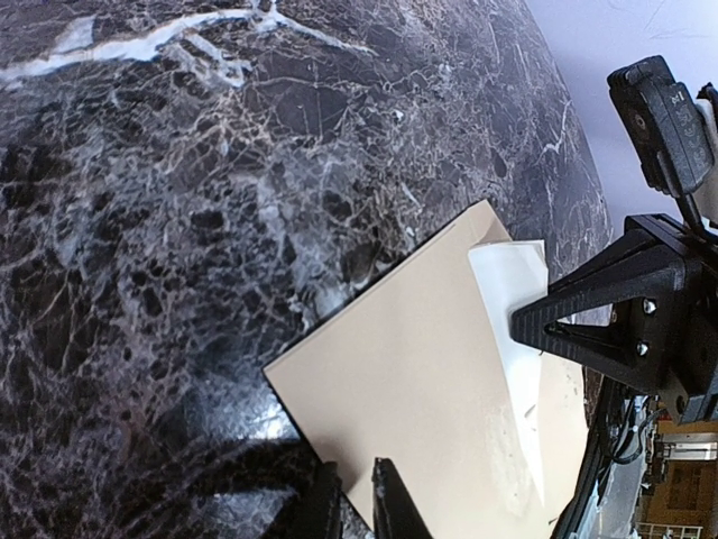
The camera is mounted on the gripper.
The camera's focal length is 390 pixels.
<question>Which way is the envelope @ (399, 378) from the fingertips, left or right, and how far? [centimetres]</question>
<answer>1.3 centimetres right.</answer>
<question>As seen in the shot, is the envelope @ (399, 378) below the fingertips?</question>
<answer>No.</answer>
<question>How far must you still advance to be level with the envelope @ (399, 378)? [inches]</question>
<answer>1.2 inches.</answer>
